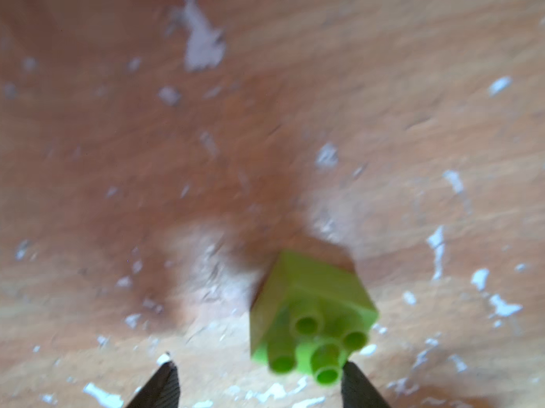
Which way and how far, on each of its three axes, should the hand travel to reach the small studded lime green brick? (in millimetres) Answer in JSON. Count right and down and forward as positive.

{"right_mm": 17, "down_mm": -32, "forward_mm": -4}

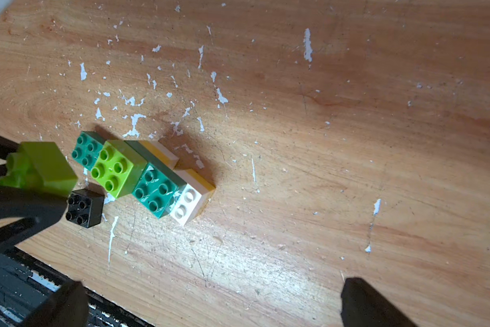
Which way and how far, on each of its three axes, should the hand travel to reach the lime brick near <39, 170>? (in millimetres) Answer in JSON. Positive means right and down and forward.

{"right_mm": -92, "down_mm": -12, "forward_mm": 55}

